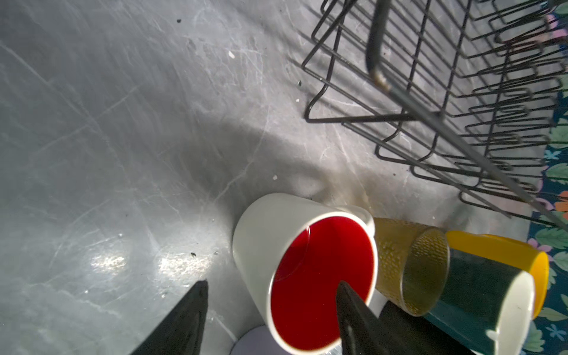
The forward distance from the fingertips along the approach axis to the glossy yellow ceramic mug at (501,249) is 12.8cm.
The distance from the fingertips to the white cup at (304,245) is 10.9cm.
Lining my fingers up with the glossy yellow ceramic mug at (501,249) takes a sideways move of 30.2cm right.
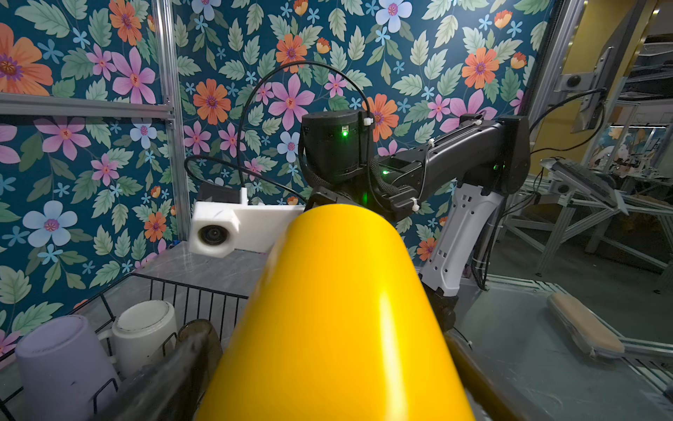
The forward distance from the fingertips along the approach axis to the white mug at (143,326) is 19.2cm.
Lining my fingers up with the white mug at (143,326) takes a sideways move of 27.3cm left.
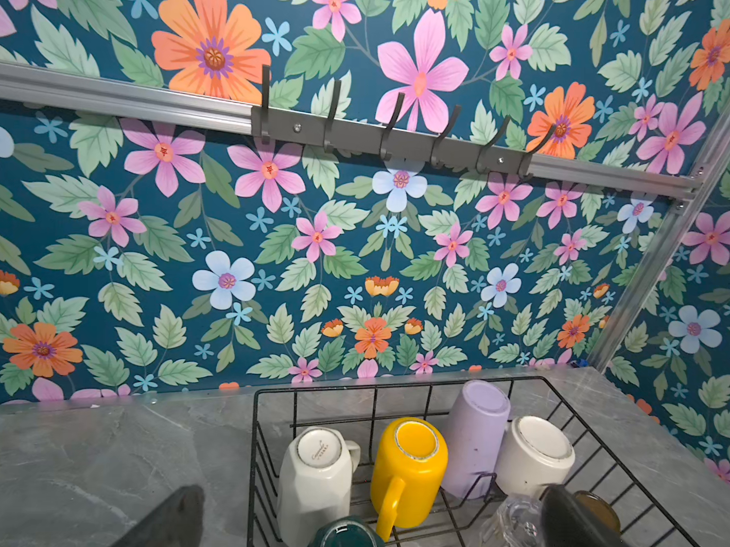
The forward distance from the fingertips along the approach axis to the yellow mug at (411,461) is 20.4cm.
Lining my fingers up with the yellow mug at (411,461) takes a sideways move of 4.5cm right.
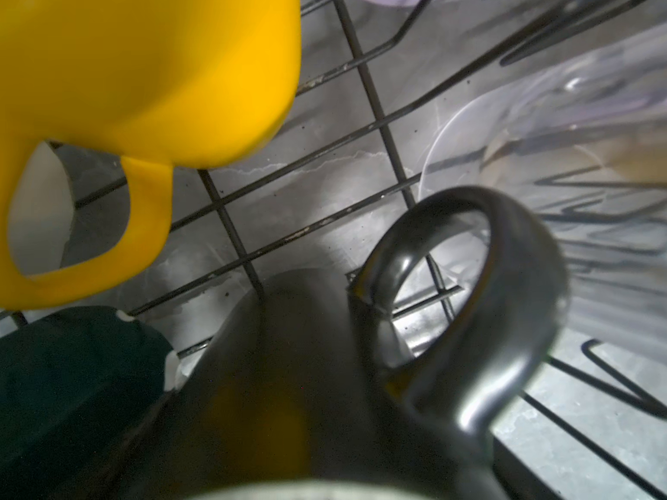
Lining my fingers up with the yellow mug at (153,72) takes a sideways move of 2.5cm left.
